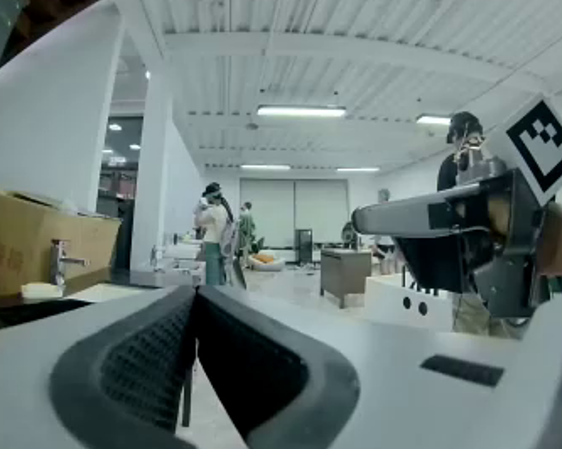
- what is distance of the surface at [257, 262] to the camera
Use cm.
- 595.2cm
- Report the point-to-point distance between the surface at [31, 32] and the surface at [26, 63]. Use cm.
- 26.8cm
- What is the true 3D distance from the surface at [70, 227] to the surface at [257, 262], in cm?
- 527.7cm
